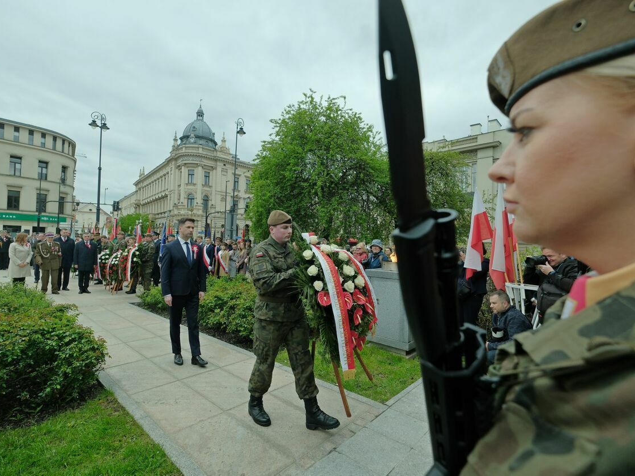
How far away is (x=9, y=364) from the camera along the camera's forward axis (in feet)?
12.2

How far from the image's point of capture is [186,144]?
236 ft

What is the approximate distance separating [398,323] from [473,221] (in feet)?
7.71

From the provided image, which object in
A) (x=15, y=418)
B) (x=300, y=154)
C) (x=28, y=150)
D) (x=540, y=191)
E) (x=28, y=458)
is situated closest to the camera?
(x=540, y=191)

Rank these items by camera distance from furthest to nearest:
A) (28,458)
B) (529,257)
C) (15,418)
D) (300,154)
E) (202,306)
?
1. (300,154)
2. (202,306)
3. (529,257)
4. (15,418)
5. (28,458)

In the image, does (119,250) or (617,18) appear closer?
(617,18)

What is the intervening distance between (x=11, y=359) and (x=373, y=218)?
600 inches

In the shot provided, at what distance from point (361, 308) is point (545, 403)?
11.4 feet

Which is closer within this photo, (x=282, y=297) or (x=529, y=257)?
(x=282, y=297)

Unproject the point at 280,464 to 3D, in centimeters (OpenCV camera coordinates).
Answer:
(-34, 205, 311)

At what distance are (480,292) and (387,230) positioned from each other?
11.7 meters

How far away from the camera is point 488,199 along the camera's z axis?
69.9ft

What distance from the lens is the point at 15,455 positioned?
303cm

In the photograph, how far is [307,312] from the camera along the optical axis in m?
4.26

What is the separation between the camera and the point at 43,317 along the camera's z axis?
4.94 metres

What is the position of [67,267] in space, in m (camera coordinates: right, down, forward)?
(-9.58, 1.13, 12.90)

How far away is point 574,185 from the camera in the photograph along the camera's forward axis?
0.71 meters

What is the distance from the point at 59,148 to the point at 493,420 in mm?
64932

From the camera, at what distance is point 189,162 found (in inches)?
2592

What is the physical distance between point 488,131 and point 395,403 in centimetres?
3212

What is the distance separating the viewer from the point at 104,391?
4.46 meters

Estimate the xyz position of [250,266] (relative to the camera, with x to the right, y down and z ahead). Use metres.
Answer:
(-0.77, 0.32, 3.93)
